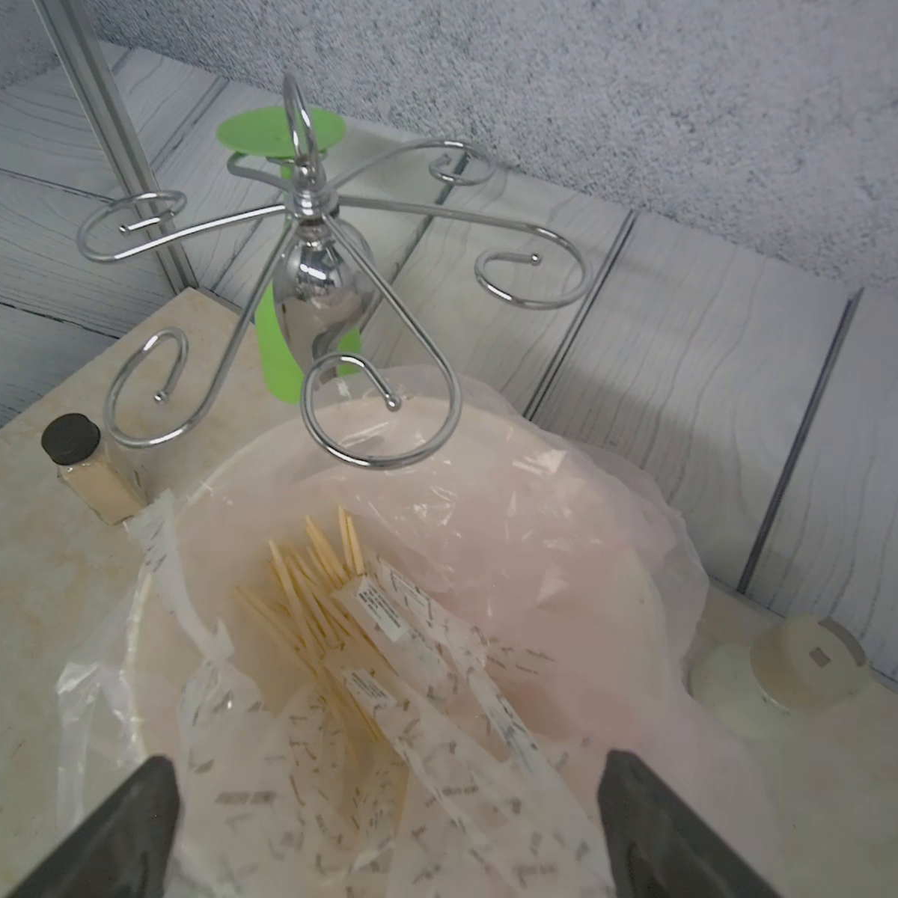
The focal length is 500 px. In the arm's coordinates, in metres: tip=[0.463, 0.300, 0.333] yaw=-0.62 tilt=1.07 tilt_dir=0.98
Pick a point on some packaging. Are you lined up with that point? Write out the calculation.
Packaging: at (539, 578)
Going straight down, the gripper lands at: (417, 830)
Gap right in the picture ≈ 0.055 m
Gap up in the picture ≈ 0.078 m
Picture right, in the arm's axes = (cos(yaw), sin(yaw)) = (cos(-0.62), sin(-0.62)) = (0.814, -0.581)
Picture up, in the arm's axes = (-sin(yaw), cos(yaw)) = (0.581, 0.814)
Move = gap right · picture right + gap up · picture up = 0.055 · (0.814, -0.581) + 0.078 · (0.581, 0.814) = (0.090, 0.032) m
New position = tip + move = (0.463, 0.300) + (0.090, 0.032) = (0.553, 0.332) m
Distance to move = √(0.090² + 0.032²) = 0.096 m
Lined up (within 0.02 m)? 0.096 ≥ 0.02, so no
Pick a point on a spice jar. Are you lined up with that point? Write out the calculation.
Spice jar: at (95, 472)
Going straight down, the gripper lands at: (417, 830)
Gap right in the picture ≈ -0.265 m
Gap up in the picture ≈ 0.230 m
Picture right, in the arm's axes = (cos(yaw), sin(yaw)) = (cos(-0.62), sin(-0.62)) = (0.814, -0.581)
Picture up, in the arm's axes = (-sin(yaw), cos(yaw)) = (0.581, 0.814)
Move = gap right · picture right + gap up · picture up = -0.265 · (0.814, -0.581) + 0.230 · (0.581, 0.814) = (-0.082, 0.341) m
New position = tip + move = (0.463, 0.300) + (-0.082, 0.341) = (0.381, 0.641) m
Distance to move = √((-0.082)² + 0.341²) = 0.351 m
Lined up (within 0.02 m)? 0.351 ≥ 0.02, so no
